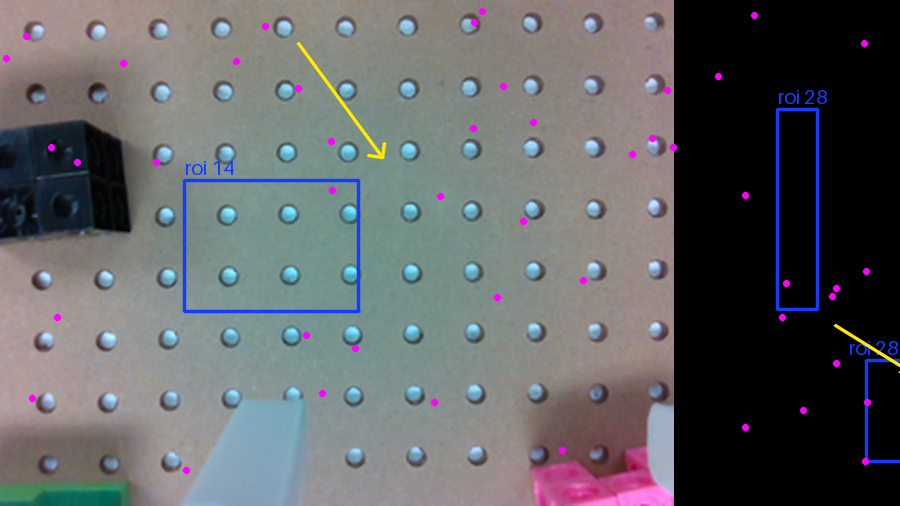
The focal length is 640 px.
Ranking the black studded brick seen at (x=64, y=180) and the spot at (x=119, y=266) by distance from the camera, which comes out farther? the spot at (x=119, y=266)
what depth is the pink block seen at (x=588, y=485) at 24.4 cm
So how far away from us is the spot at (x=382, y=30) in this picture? 26.6 cm
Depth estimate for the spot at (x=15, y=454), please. 26.8 cm
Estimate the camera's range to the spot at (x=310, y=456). 26.9 cm
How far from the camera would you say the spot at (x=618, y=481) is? 24.3 cm
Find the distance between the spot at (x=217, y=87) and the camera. 26.6 cm
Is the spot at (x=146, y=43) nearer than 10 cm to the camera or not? nope
